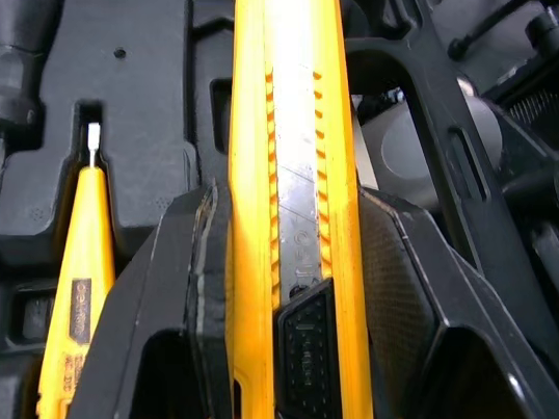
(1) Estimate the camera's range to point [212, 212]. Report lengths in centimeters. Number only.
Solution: 8
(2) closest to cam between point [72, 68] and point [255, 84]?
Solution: point [255, 84]
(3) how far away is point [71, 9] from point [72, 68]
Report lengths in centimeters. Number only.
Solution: 3
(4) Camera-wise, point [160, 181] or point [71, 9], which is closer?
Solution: point [160, 181]
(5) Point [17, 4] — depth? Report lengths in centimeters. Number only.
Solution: 13
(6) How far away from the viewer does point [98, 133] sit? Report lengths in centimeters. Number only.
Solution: 12
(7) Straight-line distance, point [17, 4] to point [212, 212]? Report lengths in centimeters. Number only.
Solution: 12
